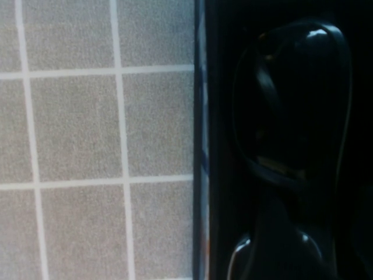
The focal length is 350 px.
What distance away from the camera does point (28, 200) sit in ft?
0.52

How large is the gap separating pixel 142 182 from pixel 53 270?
0.188 ft

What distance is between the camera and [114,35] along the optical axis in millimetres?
149

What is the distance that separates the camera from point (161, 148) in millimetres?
155

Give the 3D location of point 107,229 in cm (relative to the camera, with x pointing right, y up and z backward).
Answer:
(-3.3, -3.9, -15.9)

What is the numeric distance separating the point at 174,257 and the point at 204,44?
0.312 feet

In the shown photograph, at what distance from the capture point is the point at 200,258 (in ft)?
0.53

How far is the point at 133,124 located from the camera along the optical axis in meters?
0.15

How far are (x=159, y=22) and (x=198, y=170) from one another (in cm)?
6.5

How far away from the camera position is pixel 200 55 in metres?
0.15

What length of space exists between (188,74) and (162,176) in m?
0.05

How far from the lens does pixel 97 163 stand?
0.16m

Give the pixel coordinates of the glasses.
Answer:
(292, 111)

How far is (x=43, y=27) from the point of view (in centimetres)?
14.9

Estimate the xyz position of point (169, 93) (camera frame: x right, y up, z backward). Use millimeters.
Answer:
(-5, 22, -152)
